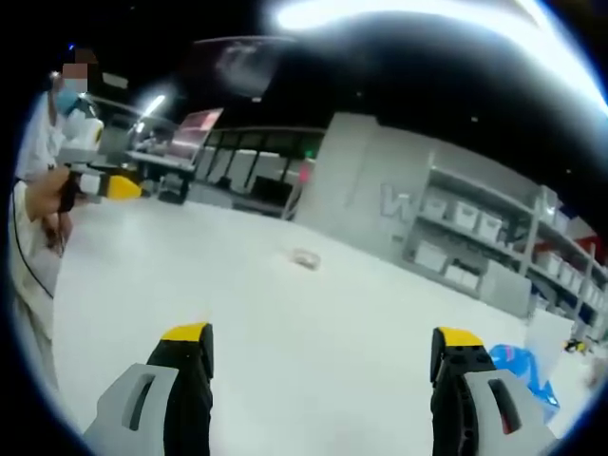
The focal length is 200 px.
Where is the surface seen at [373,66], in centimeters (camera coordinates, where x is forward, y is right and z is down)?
(181.8, 73.8, -216.1)

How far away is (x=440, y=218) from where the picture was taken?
1897mm

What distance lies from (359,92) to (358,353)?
10.759ft

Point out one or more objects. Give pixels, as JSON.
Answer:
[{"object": "person", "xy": [39, 190]}]

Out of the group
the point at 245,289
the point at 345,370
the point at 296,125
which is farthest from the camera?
the point at 296,125

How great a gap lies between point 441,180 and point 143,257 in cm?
273.8

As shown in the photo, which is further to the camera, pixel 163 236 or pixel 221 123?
pixel 221 123

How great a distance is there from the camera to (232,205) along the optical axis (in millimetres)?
2228

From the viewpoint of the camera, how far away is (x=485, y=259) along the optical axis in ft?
6.982

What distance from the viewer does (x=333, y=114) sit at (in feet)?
10.168

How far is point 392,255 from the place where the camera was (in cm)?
272.9

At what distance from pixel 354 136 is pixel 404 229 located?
5.382 feet

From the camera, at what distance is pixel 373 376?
0.155 meters

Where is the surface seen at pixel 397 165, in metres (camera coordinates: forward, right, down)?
(2.762, 1.240, -1.070)

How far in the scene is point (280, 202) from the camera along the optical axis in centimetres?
325.7

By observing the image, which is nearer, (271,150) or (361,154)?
(361,154)

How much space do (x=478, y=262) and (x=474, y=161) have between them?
5.051 feet

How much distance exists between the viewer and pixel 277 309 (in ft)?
0.759
